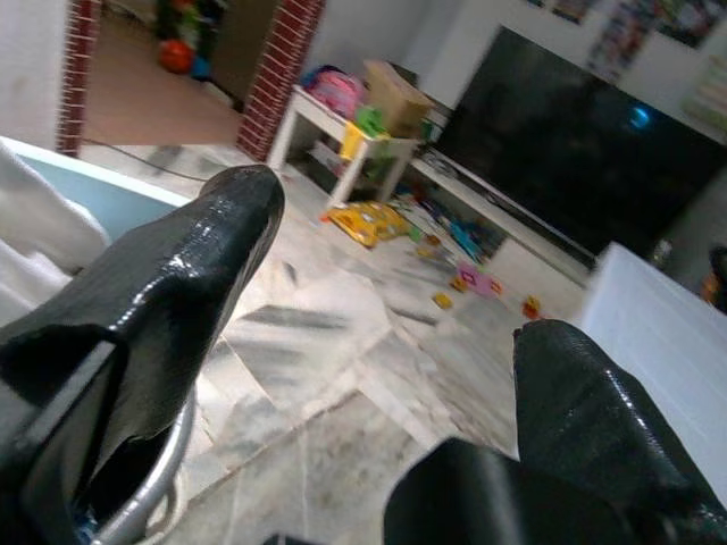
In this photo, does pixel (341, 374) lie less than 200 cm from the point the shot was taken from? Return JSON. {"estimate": true}
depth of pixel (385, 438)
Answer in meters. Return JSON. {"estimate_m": 1.06}
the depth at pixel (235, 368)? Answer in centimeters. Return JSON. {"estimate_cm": 104}
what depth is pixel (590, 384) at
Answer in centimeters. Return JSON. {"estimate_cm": 7}
